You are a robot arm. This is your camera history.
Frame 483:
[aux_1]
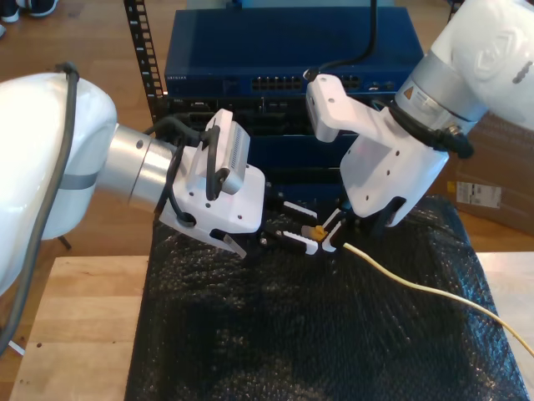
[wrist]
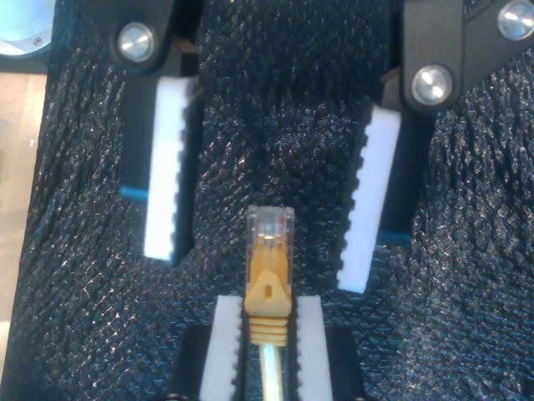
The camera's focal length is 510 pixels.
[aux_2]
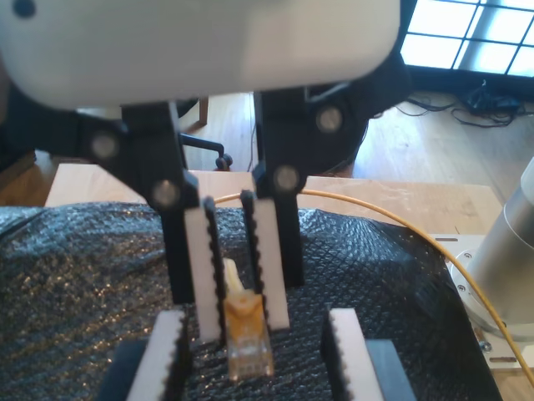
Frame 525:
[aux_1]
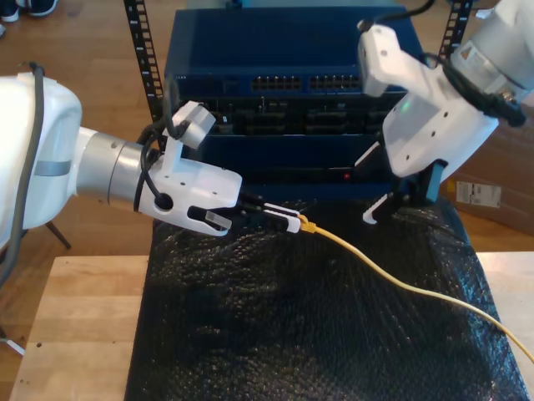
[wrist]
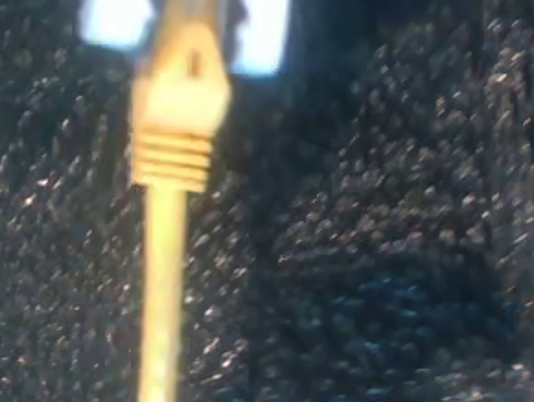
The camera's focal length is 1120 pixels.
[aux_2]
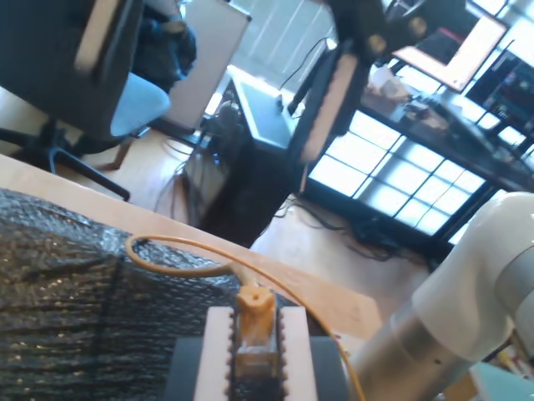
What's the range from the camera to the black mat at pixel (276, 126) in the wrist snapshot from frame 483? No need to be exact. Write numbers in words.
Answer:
Thirty-eight centimetres.
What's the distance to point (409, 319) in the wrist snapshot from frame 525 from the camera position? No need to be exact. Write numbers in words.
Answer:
Forty-one centimetres.
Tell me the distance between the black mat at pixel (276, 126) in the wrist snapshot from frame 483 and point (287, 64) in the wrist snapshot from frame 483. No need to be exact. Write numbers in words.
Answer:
Five centimetres.
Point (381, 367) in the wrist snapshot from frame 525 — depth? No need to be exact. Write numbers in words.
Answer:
Forty-one centimetres.
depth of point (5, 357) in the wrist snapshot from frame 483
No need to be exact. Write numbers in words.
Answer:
Forty centimetres.
